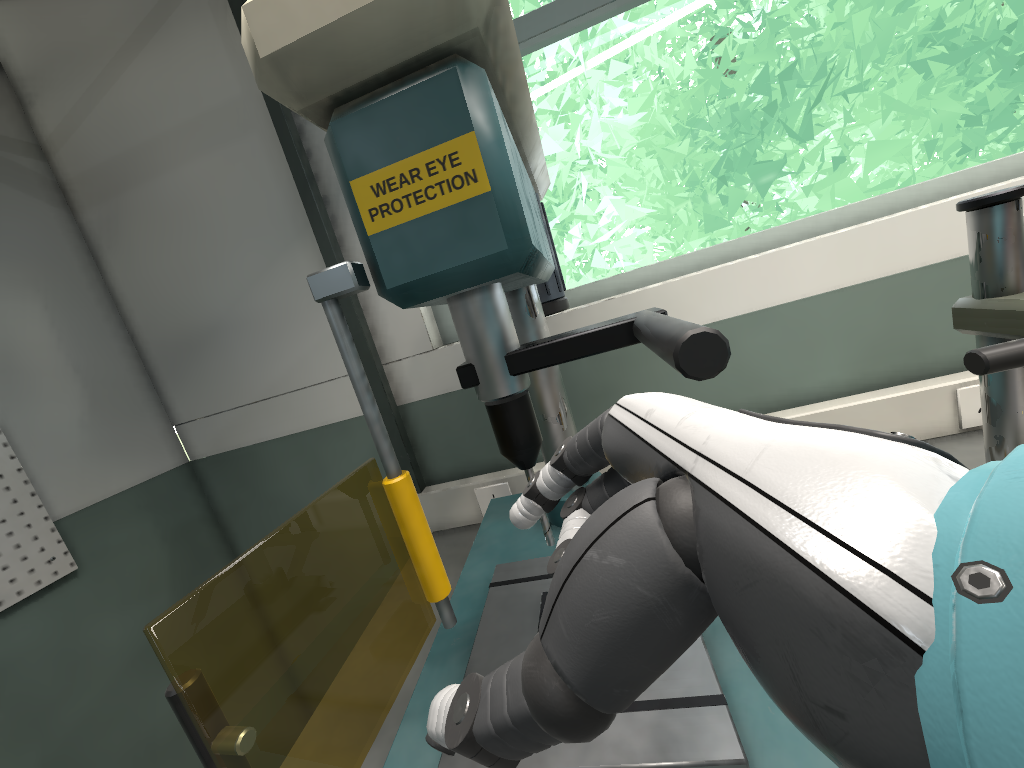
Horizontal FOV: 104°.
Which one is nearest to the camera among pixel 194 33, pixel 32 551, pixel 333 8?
pixel 333 8

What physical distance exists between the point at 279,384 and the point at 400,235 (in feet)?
2.800

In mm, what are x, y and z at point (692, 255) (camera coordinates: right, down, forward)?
(375, -267, 829)

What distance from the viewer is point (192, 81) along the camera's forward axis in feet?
2.725

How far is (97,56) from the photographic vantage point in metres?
0.849

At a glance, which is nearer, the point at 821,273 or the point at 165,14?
the point at 821,273

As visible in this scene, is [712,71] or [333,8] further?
[712,71]

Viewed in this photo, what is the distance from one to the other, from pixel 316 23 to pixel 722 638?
1.769 feet

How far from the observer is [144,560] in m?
0.905

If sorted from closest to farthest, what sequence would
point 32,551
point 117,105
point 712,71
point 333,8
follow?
point 333,8, point 32,551, point 117,105, point 712,71

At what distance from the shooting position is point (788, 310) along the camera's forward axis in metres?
0.755

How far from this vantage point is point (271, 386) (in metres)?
0.968

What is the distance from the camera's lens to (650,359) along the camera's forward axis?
814mm

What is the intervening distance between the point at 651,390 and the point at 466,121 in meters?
0.685

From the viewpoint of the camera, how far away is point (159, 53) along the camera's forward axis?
0.828m

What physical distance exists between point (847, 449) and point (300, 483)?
3.774ft

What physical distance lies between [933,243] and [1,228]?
1788 mm

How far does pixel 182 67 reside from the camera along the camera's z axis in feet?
2.714

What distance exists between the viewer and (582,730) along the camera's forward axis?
0.081 m

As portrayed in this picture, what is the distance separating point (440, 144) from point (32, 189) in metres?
1.225

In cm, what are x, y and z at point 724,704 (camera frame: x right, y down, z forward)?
(15.3, 23.1, 28.7)

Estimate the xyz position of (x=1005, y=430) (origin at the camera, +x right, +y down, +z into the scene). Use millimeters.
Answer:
(526, 50, 426)

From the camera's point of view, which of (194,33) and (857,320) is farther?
(194,33)
